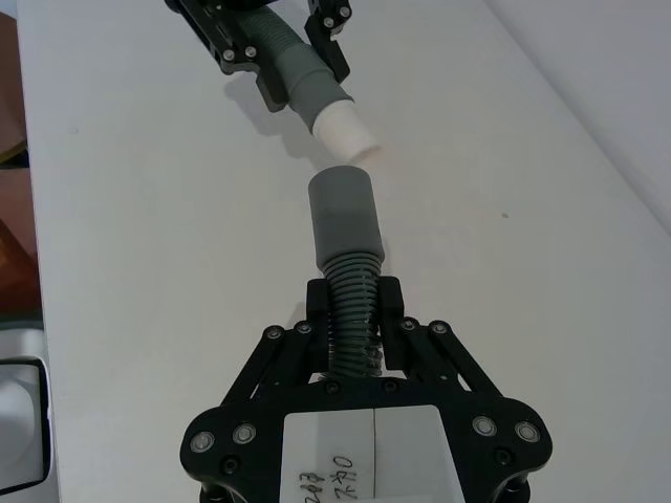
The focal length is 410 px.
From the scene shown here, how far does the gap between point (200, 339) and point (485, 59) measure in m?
0.348

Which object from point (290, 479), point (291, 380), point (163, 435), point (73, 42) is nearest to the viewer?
point (290, 479)

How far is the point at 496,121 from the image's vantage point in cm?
34.4

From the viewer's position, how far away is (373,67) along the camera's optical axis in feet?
1.158

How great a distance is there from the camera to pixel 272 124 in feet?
1.018

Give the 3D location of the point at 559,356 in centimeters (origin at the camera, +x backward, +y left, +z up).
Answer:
(-25.6, -13.9, -6.6)

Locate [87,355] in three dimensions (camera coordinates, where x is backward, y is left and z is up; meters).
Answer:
(-0.221, 0.135, -0.057)

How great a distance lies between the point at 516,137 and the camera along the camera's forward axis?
13.33 inches

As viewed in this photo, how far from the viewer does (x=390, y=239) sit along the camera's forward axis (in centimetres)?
27.8

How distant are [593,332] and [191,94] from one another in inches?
13.04

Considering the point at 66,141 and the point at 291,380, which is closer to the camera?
the point at 291,380

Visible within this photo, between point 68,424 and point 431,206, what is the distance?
0.251 metres

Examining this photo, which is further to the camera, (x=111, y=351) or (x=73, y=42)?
(x=73, y=42)

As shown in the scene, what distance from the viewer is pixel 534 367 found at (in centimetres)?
25.1

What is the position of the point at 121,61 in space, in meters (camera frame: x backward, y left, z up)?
(-0.318, 0.169, 0.148)

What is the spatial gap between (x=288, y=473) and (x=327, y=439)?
0.012 m

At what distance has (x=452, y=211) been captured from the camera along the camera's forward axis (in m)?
0.295

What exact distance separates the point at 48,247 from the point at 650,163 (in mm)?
459

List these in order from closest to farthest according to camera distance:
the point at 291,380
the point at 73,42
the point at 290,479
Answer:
1. the point at 290,479
2. the point at 291,380
3. the point at 73,42

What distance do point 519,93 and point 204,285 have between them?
314mm

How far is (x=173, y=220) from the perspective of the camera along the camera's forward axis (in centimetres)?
26.3

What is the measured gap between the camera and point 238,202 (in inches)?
10.84

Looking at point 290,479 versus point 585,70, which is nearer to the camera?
point 290,479
